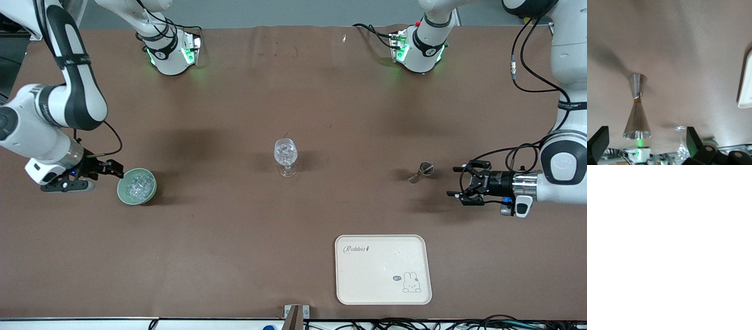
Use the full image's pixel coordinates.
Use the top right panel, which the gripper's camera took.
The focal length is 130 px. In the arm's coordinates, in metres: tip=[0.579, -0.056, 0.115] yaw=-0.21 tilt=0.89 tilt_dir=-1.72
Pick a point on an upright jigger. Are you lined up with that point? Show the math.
Upright jigger: pixel (637, 107)
Spot straight below the gripper: (644, 60)
Gap right in the picture: about -0.020 m
Gap up in the picture: about -0.049 m
Picture right, in the arm's axes = (cos(yaw), sin(yaw)) = (cos(-0.21), sin(-0.21)) = (0.978, -0.208)
Picture up, in the arm's axes = (-sin(yaw), cos(yaw)) = (0.208, 0.978)
Move = gap right * picture right + gap up * picture up = -0.020 * (0.978, -0.208) + (-0.049) * (0.208, 0.978) = (-0.030, -0.044) m
New position = tip + move = (0.579, -0.056) + (-0.030, -0.044) = (0.549, -0.100) m
Distance to move = sqrt((-0.030)^2 + (-0.044)^2) = 0.053 m
Lined up (within 0.02 m)? 0.053 >= 0.02, so no
